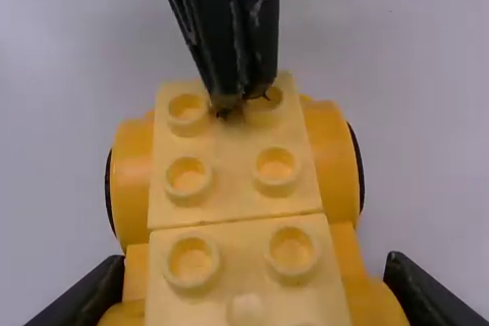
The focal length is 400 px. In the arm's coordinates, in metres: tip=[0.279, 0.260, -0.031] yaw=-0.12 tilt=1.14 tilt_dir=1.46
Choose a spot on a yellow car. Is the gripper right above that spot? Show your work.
Yellow car: pixel (235, 188)
Spot straight below the gripper: (258, 277)
Offset right in the picture ≈ -0.004 m
Offset up in the picture ≈ 0.007 m
Picture right, in the arm's axes = (cos(yaw), sin(yaw)) = (cos(-0.12), sin(-0.12)) = (0.993, -0.120)
Picture up, in the arm's axes = (-sin(yaw), cos(yaw)) = (0.120, 0.993)
Move = offset right × picture right + offset up × picture up = -0.004 × (0.993, -0.120) + 0.007 × (0.120, 0.993) = (-0.003, 0.007) m
New position = tip + move = (0.279, 0.260) + (-0.003, 0.007) = (0.276, 0.267) m
Length of the move = √((-0.003)² + 0.007²) = 0.008 m
Lined up (within 0.02 m)? 0.008 < 0.02, so yes
